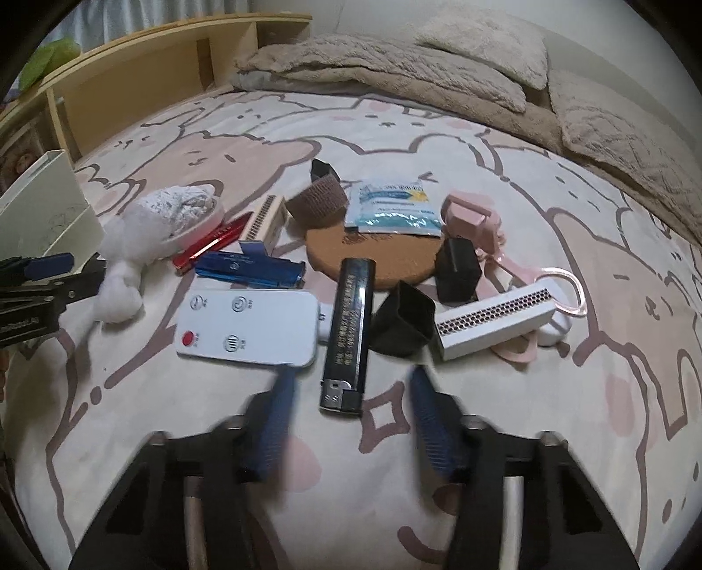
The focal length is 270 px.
closer to camera: the spot at [499, 439] or the spot at [180, 269]?
1. the spot at [499, 439]
2. the spot at [180, 269]
1.

How far does the spot at [446, 250] lie from the point of view of this shot?
1. 14.6 cm
2. 31.8 cm
1.

Which of these two is further from the camera: the spot at [219, 108], the spot at [195, 156]?
1. the spot at [219, 108]
2. the spot at [195, 156]
1.

